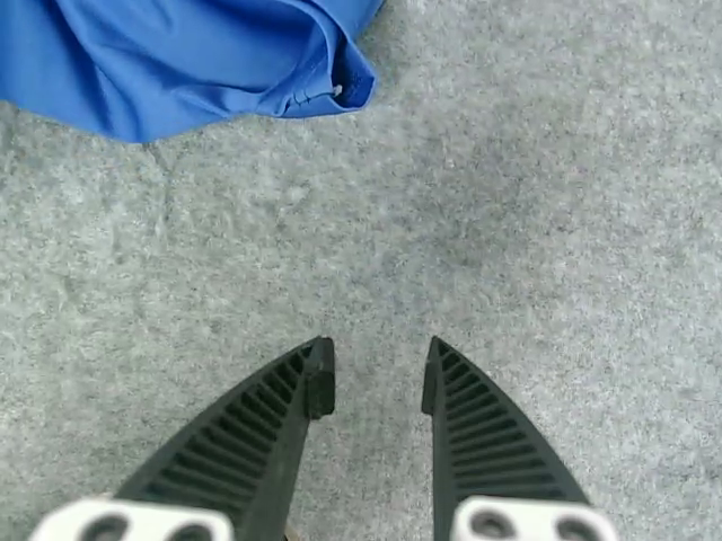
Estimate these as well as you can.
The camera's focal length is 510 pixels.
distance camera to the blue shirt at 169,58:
21.7 centimeters.
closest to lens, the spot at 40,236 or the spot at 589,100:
The spot at 40,236.
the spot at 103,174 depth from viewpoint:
22.8 centimeters.
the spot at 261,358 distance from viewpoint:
24.6 centimeters.
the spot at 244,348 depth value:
24.4 centimeters.
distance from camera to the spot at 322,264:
24.8 centimeters.
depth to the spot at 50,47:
20.8 centimeters.
